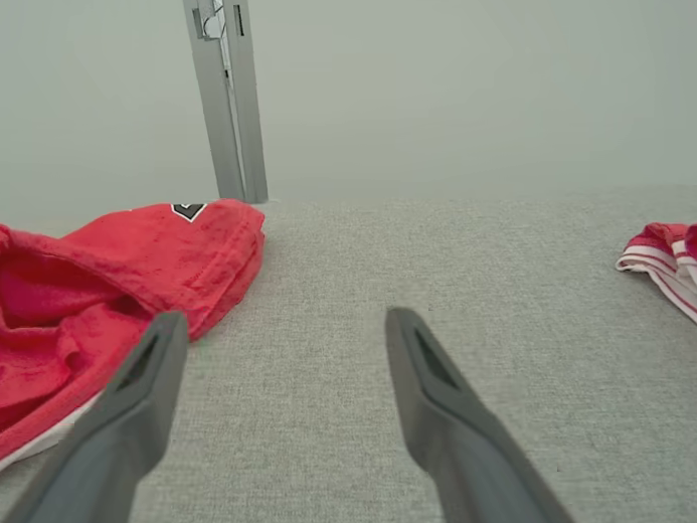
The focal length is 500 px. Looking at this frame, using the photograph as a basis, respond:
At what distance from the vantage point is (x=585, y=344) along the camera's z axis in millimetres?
266

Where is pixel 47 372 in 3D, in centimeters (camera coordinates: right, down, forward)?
(-13.6, 5.1, 20.7)

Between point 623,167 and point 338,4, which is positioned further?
point 623,167

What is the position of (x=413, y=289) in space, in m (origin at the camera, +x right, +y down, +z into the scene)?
(0.038, 0.017, 0.304)

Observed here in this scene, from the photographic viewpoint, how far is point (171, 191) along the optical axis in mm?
729

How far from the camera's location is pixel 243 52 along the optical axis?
2.102 ft

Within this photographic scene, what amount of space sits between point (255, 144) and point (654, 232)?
1.673 ft

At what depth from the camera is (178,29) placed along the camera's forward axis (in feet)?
2.04

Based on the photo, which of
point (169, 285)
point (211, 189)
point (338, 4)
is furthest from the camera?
point (211, 189)

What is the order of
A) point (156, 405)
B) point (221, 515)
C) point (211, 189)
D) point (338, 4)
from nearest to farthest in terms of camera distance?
point (156, 405) → point (221, 515) → point (338, 4) → point (211, 189)

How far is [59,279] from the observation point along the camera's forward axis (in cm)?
22.8

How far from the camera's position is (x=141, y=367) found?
8.9 cm

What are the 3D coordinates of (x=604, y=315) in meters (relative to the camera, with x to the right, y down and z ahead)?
(0.135, 0.029, 0.287)

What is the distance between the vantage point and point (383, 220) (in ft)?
1.28

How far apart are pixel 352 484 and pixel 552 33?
623 mm

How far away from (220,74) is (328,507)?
600 mm

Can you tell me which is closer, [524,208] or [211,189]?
[524,208]

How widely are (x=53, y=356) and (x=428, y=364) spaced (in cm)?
19.3

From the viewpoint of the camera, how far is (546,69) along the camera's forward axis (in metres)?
0.67

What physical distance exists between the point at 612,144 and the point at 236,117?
1.632 feet

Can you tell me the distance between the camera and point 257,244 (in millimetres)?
303

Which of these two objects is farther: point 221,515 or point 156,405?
point 221,515
